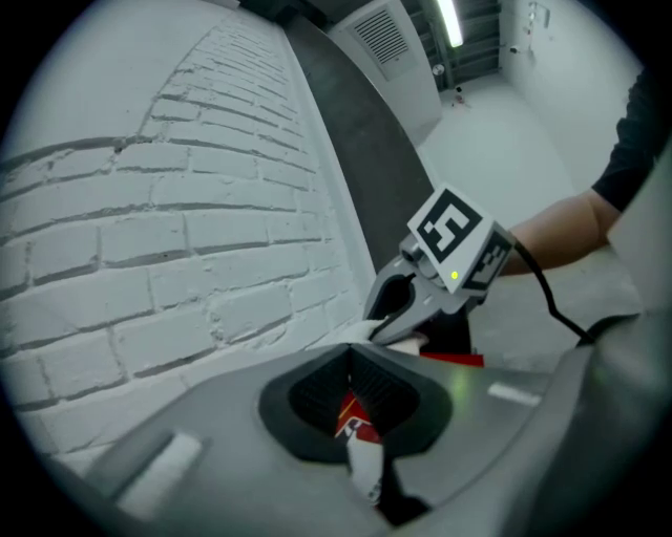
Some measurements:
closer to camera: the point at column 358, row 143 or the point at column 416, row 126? point at column 358, row 143
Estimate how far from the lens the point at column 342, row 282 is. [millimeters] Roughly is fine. 362
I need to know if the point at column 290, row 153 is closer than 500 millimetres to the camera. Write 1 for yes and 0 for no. 1
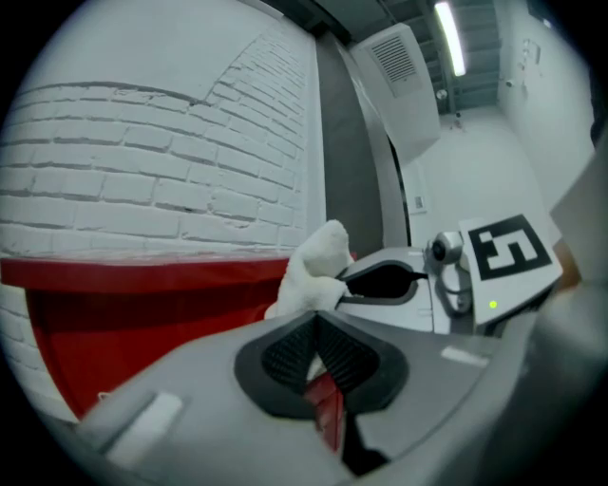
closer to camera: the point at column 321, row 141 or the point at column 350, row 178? point at column 350, row 178
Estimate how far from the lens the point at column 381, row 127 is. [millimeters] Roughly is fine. 620
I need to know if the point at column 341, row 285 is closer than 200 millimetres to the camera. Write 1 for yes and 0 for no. 1
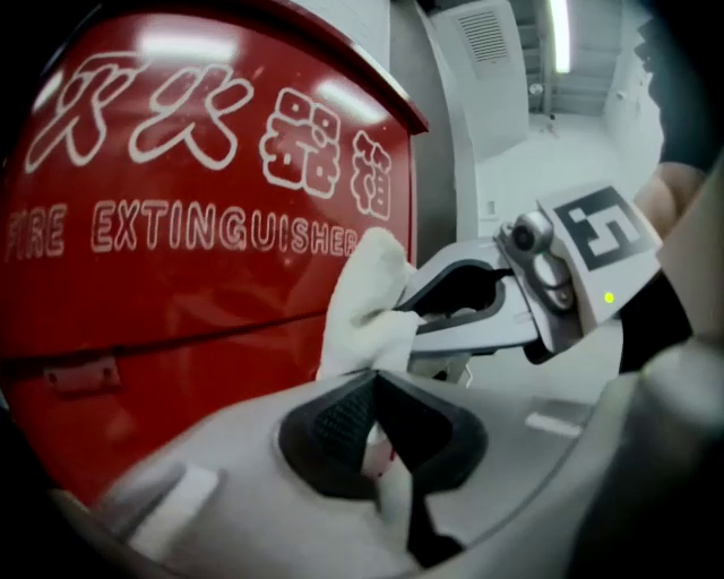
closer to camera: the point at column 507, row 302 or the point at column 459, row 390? point at column 459, row 390
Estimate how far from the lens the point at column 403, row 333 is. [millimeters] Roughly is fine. 108
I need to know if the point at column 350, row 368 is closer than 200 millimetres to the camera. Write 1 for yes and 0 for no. 1
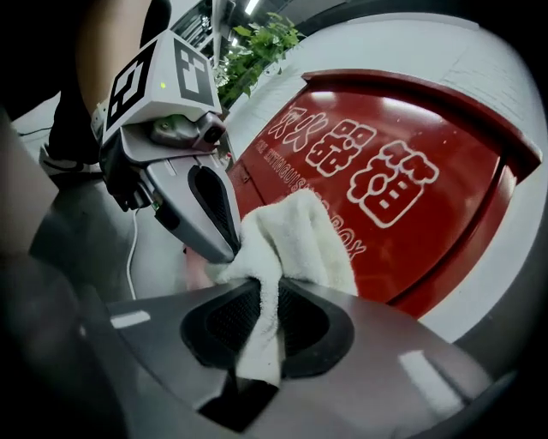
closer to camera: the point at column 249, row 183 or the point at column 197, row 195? point at column 197, row 195
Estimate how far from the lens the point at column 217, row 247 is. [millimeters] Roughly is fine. 93
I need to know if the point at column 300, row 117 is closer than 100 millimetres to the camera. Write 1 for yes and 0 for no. 0
